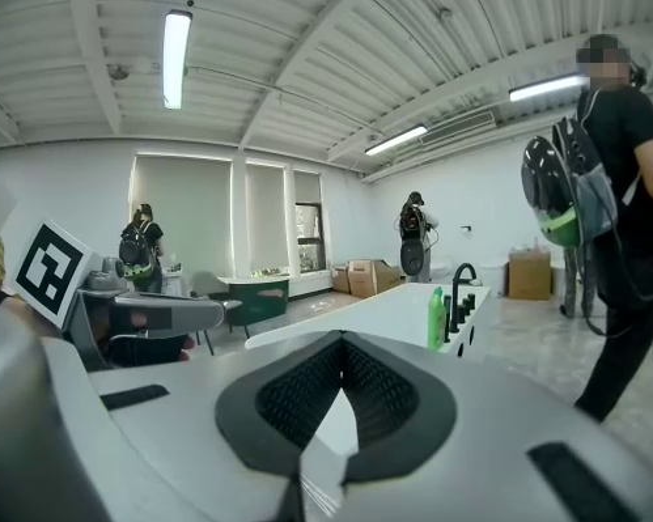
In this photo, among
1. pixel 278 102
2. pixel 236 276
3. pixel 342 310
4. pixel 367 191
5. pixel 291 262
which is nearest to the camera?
pixel 342 310

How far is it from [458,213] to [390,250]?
5.727ft

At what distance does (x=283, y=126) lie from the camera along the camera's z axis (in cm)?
256.8

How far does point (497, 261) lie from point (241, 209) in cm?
414.0

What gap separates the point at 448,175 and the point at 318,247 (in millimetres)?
2982

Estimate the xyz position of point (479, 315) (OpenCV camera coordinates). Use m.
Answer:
(0.839, 0.328, 0.907)

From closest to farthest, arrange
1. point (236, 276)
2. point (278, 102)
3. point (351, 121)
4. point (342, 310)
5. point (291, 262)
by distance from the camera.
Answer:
point (342, 310) < point (278, 102) < point (351, 121) < point (236, 276) < point (291, 262)

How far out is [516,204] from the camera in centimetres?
225.0

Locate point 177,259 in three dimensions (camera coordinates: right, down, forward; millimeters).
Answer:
(-2207, 27, 2571)

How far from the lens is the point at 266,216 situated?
10.859 ft

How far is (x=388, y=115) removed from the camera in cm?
229.2

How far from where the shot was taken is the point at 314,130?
8.969 feet

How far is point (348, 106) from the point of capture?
85.67 inches

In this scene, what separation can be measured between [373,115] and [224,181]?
8.421ft

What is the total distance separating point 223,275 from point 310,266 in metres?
1.72

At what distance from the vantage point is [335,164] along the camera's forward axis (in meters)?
3.72

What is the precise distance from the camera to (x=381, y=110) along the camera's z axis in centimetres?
223.9

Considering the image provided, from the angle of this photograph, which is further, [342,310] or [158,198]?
[158,198]

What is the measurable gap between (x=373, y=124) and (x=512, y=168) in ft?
7.90

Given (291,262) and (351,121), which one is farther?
(291,262)

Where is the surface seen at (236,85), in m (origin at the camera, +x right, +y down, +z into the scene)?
(-1.062, -1.923, 1.613)

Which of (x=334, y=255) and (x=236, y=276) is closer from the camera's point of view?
(x=236, y=276)

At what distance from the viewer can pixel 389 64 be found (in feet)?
4.64
